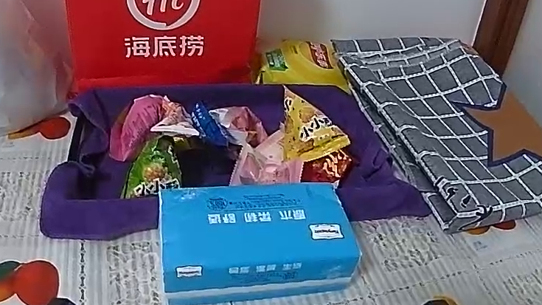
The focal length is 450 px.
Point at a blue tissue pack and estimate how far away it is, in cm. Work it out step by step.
Position in the image: (246, 242)
Endpoints: (161, 248), (354, 237)
Apparent span = √((354 - 161)² + (248 - 237)²) = 193 px
Real span ≈ 15.3 cm
Distance from the camera = focal length × real span / apparent span = 450 × 15.3 / 193 = 35.7 cm
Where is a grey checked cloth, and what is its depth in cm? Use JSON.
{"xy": [410, 86], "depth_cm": 61.9}
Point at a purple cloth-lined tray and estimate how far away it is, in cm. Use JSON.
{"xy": [86, 205], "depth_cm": 38.8}
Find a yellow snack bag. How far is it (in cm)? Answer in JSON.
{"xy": [295, 62], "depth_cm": 61.6}
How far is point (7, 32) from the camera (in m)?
0.436
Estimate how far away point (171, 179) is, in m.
0.420
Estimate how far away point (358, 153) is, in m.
0.510
